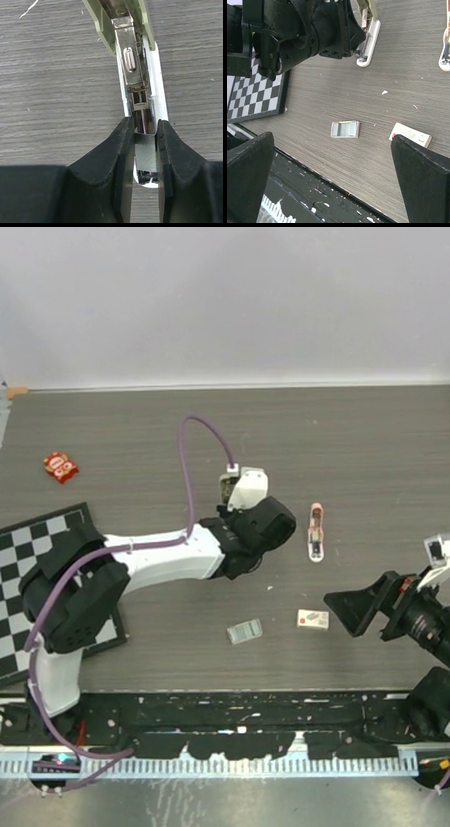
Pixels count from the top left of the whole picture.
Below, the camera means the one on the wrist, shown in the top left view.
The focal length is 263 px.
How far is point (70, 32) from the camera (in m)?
0.198
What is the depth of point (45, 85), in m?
0.201
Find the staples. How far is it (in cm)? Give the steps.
Location: (145, 157)
Opposite edges: (146, 133), (146, 171)
Span in pixels = 171 - 133 = 38 px
Physical span: about 2.3 cm
Distance from the camera = focal length * physical span / span in pixels = 263 * 2.3 / 38 = 15.9 cm
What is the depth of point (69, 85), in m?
0.198
